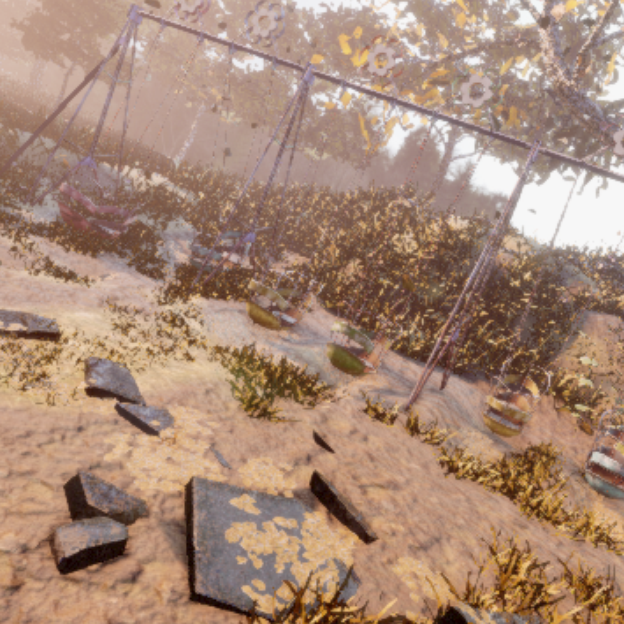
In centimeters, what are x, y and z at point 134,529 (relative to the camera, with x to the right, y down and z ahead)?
(-159, 200, 547)

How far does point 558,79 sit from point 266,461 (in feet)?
67.3

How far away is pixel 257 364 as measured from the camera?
10.9 meters

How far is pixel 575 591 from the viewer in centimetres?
670

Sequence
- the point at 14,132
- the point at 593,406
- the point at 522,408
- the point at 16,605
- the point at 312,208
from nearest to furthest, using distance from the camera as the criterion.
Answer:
the point at 16,605 → the point at 522,408 → the point at 593,406 → the point at 14,132 → the point at 312,208

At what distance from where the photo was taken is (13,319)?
8984 mm

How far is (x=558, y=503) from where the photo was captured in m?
8.67

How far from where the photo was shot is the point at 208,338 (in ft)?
39.1

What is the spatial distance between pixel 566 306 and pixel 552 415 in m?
4.66

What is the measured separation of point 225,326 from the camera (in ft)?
42.6

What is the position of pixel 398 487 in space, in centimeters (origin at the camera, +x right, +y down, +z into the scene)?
(128, 254, 804)

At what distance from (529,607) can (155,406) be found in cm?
524

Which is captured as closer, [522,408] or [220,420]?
[220,420]

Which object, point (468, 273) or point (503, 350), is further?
point (468, 273)

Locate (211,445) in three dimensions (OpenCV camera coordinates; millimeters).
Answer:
(-1221, 1702, 7434)

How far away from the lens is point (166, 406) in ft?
26.4

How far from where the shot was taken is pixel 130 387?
8170 mm

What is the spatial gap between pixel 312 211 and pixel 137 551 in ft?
78.9

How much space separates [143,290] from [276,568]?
8.68m

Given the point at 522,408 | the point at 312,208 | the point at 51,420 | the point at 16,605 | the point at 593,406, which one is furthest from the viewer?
the point at 312,208

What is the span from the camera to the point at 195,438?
747 centimetres

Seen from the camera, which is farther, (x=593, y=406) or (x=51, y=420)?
(x=593, y=406)

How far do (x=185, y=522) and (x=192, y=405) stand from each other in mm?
2714
